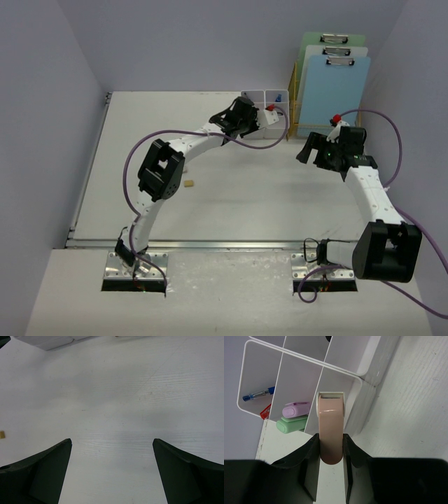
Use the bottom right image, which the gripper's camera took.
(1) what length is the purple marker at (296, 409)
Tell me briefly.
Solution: Probably 3.5 centimetres.
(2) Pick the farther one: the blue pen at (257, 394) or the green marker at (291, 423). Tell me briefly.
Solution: The blue pen, it's more distant.
